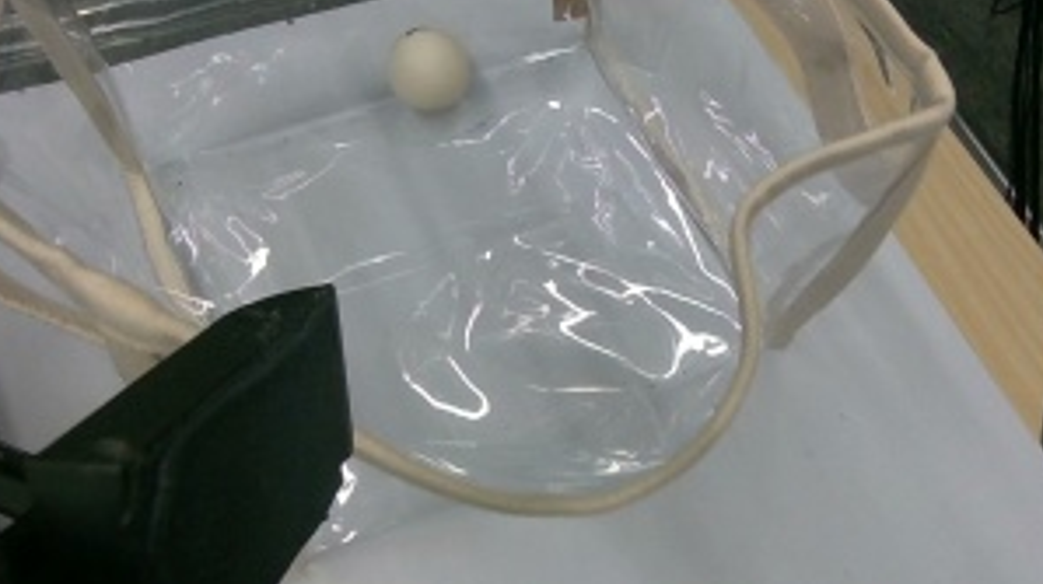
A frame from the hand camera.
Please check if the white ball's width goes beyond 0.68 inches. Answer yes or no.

Yes

